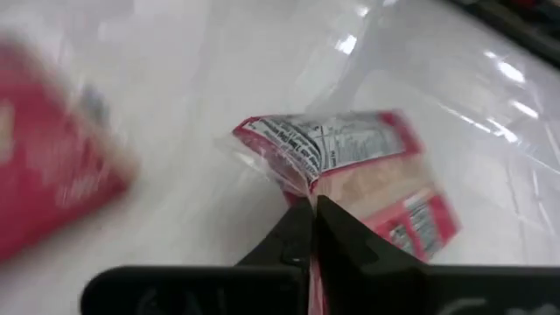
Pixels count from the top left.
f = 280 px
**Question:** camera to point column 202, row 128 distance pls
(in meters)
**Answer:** Estimated at 0.170 m.

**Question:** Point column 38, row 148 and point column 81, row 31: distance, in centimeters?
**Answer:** My estimate is 9.5 cm.

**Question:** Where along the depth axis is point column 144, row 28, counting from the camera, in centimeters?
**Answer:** Looks like 19.4 cm.

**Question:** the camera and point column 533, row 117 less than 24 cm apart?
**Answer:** No.

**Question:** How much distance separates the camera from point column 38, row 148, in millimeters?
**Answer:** The depth is 118 mm.

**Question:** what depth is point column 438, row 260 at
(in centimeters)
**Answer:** Point column 438, row 260 sits about 18.4 cm away.

